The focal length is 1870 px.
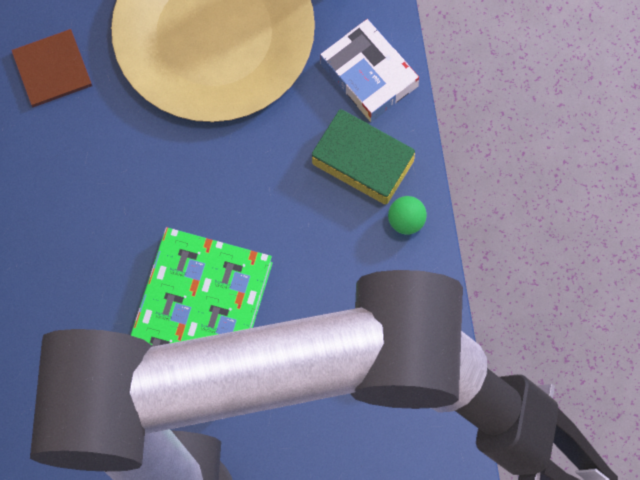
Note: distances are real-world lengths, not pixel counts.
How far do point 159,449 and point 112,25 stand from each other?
0.680m

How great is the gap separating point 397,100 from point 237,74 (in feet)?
0.613

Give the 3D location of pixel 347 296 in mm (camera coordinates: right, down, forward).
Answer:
(31, 63, 2081)

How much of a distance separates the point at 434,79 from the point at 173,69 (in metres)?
1.077

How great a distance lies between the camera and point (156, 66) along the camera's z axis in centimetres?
215.6

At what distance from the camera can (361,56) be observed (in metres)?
2.133

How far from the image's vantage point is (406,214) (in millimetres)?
2064

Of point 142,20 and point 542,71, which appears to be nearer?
point 142,20

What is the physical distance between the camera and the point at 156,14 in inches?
85.74

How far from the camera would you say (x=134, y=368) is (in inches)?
58.89

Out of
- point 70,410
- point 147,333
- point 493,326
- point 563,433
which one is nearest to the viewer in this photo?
point 70,410

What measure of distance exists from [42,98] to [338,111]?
341 mm

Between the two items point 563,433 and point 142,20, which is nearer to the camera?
point 563,433

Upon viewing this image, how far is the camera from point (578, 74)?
10.398 ft

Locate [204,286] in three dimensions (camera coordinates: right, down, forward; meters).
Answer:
(-0.127, 0.051, 2.059)

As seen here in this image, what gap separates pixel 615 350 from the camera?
3028mm

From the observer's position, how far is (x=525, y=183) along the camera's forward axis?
10.215 ft
